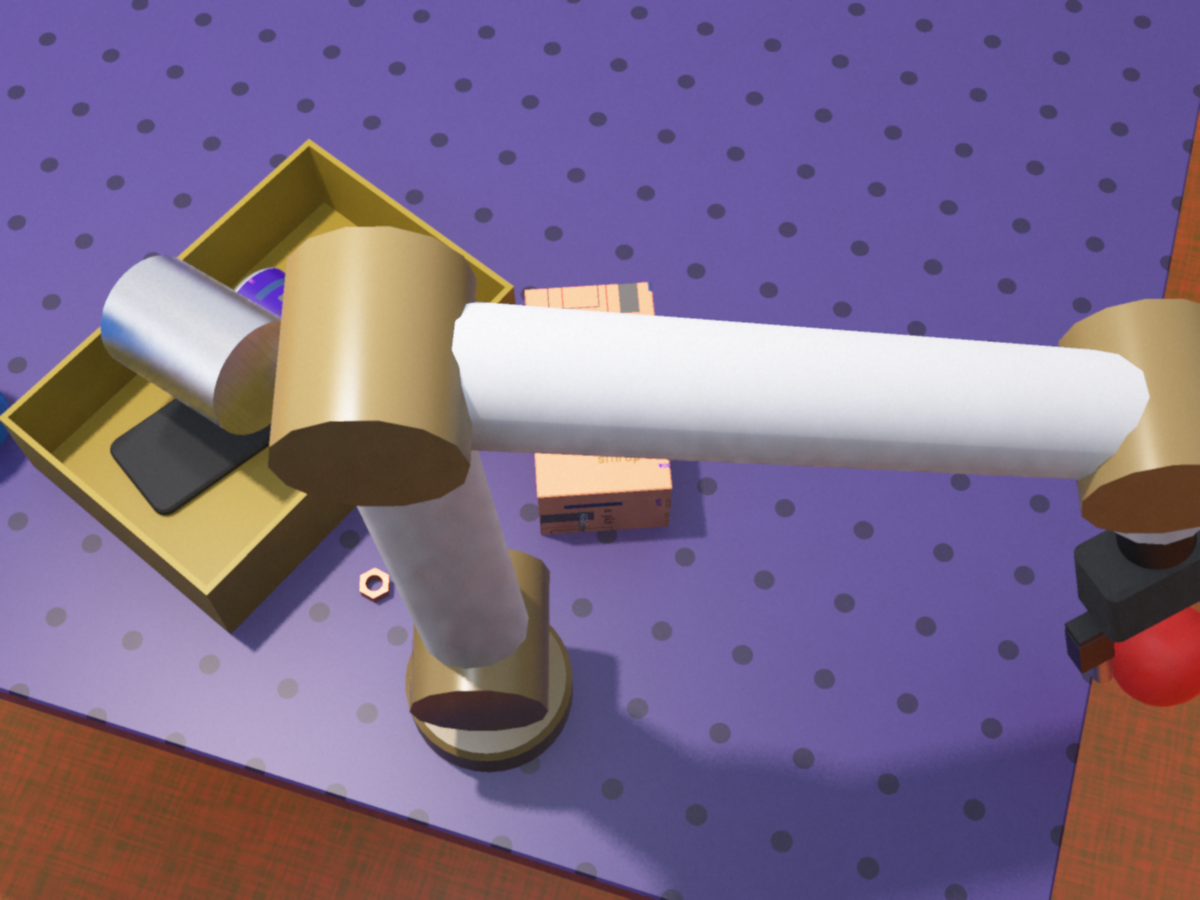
Query: Along the viewing direction, how far away is the nut at (x=372, y=577) (cm)?
Result: 112.2
Query: In this picture, how far from the camera is the point at (x=435, y=486) (cm)?
Result: 68.7
Query: How far away from the viewer does the mug at (x=195, y=341) sit (cm)?
Result: 105.2
Query: Please compare the point at (x=570, y=546) and the point at (x=439, y=549) and say which is nearer to the camera.
Result: point at (x=439, y=549)
Query: Between the nut at (x=372, y=577) and the mug at (x=195, y=341), how far is it (cm)?
Result: 20.2
Query: What's the distance from my viewpoint to the point at (x=387, y=616) (cm)?
Result: 111.5
